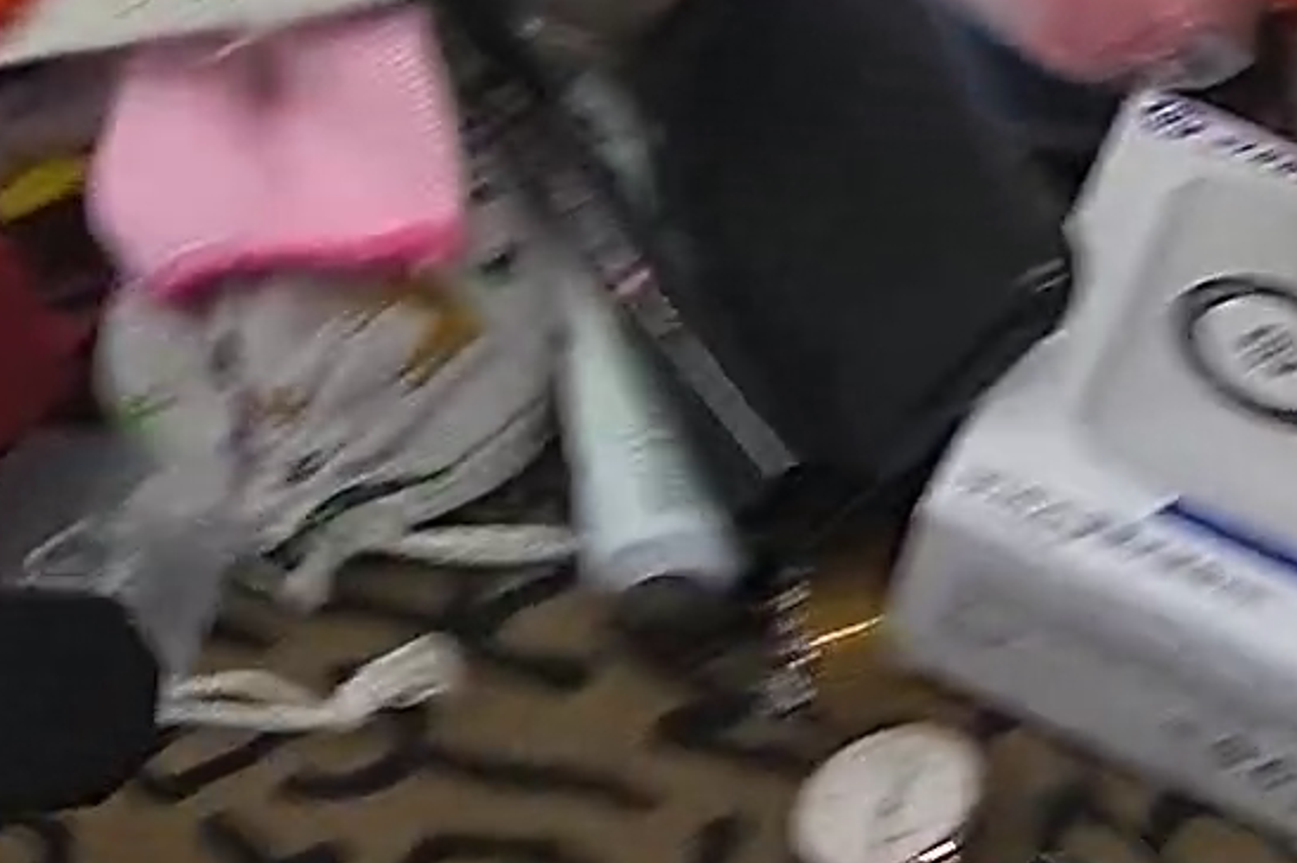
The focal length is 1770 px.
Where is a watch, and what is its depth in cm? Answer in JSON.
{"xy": [885, 802], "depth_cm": 23.1}
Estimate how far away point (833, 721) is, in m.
0.249
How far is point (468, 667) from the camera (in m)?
0.265
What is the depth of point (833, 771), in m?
0.238
